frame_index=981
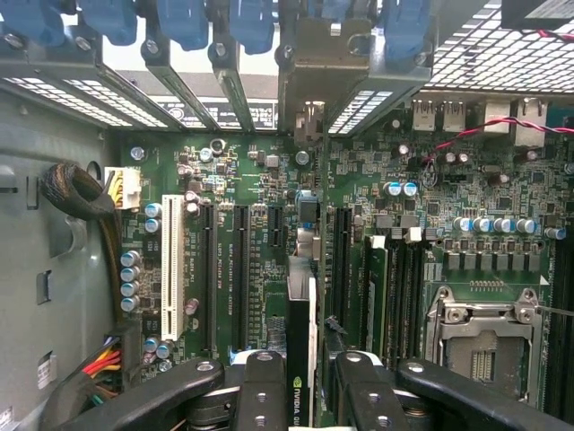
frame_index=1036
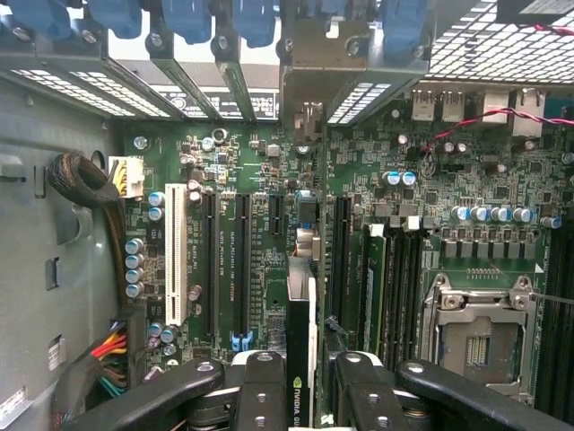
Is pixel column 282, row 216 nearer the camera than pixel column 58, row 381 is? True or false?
false
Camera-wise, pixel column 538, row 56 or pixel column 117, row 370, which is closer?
pixel column 538, row 56
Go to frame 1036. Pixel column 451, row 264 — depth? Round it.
0.23 metres
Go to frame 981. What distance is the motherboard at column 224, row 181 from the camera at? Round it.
0.22 metres
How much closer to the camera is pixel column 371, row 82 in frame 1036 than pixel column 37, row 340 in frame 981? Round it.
0.03 metres
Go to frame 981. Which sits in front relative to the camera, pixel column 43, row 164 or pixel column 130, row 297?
pixel column 43, row 164
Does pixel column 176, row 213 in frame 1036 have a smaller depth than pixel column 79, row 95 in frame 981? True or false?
false
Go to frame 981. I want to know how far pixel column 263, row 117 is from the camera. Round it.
0.21 metres
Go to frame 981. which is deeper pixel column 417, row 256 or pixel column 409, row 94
pixel column 417, row 256
